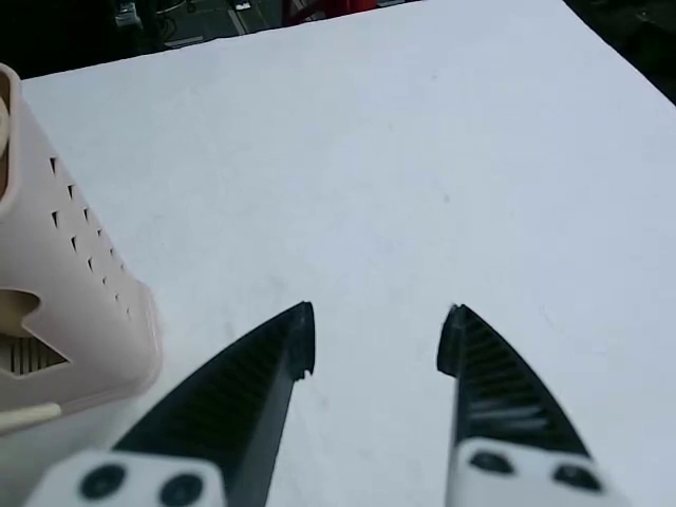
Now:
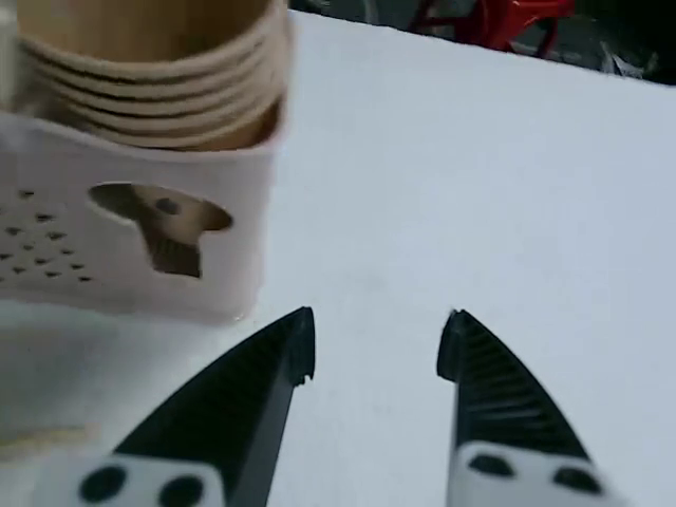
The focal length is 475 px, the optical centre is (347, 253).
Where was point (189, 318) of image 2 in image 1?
[102, 399]
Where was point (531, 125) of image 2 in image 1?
[381, 69]
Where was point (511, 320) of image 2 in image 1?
[425, 260]
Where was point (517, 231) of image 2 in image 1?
[401, 175]
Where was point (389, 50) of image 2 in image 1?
[216, 59]
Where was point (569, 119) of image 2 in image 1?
[416, 49]
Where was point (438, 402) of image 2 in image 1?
[381, 369]
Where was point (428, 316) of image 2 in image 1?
[342, 292]
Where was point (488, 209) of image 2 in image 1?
[366, 166]
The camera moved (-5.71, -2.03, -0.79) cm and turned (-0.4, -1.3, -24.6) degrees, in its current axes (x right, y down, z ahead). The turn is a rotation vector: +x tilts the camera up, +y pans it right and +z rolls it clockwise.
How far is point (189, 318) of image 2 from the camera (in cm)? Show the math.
Same point in image 1: (102, 399)
Lens distortion: small
Corrected for the turn = (102, 399) rotated by (0.4, 1.3, 24.6) degrees = (78, 282)
Parallax in x = 78 - 189 = -111 px
Pixels from centre = 78 - 347 = -269 px
Depth = (focal length * move right - pixels from centre * move ahead) / parallax = (475 * (-5.71) - (-269) * (-0.79)) / (-111) = (-2712.25 - 212.51) / (-111) = -2924.76 / (-111) = 26.3 cm
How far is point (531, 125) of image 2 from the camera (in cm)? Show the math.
Same point in image 1: (381, 69)
Lens distortion: small
Corrected for the turn = (381, 69) rotated by (0.4, 1.3, 24.6) degrees = (466, 98)
Parallax in x = 466 - 531 = -65 px
Pixels from centre = 466 - 347 = 119 px
Depth = (focal length * move right - pixels from centre * move ahead) / parallax = (475 * (-5.71) - 119 * (-0.79)) / (-65) = (-2712.25 - (-94.01)) / (-65) = -2618.24 / (-65) = 40.3 cm
